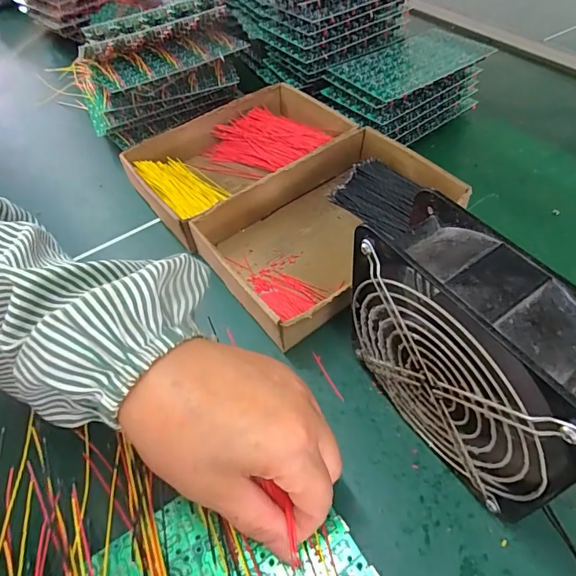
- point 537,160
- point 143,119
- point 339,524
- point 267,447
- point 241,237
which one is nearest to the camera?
point 267,447

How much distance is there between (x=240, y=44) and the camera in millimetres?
523

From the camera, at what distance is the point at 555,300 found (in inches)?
7.93

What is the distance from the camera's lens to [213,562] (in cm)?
23.9

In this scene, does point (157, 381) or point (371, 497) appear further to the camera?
point (371, 497)

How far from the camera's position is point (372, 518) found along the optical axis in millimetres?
294

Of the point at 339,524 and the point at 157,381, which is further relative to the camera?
the point at 339,524

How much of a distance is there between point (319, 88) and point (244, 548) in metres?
0.493

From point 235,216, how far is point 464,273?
0.268 meters

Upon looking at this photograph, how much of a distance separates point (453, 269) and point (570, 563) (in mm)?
193

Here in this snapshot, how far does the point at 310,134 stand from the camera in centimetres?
49.4

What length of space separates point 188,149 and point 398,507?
1.413ft

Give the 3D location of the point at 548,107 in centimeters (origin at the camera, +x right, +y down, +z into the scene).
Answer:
(35.2, -24.6, 56.0)

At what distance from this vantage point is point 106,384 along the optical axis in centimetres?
19.5

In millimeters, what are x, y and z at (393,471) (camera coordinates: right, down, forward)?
(71, 121, 308)

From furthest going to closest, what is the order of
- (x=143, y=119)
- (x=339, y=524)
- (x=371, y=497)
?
(x=143, y=119)
(x=371, y=497)
(x=339, y=524)

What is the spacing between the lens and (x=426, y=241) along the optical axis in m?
0.250

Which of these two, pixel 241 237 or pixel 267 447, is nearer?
pixel 267 447

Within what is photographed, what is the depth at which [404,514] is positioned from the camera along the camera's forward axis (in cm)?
29.2

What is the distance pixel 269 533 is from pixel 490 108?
22.24 inches

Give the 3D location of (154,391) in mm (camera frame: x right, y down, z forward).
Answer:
(-56, 42, 193)

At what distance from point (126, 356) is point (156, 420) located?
0.100ft

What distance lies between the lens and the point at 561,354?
195 millimetres
